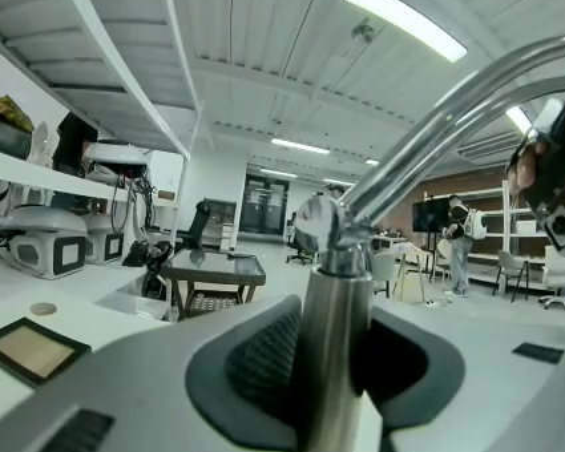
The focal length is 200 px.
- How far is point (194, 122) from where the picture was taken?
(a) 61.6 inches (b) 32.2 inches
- (a)
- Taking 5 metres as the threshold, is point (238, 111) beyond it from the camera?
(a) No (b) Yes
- (a)
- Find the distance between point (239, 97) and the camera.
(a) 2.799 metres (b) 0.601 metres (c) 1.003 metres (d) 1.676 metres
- (a)
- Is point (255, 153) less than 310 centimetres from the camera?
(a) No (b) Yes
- (a)
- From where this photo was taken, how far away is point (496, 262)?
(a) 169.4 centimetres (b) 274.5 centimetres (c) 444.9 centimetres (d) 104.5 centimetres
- (b)
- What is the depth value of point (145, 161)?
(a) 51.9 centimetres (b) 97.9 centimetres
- (b)
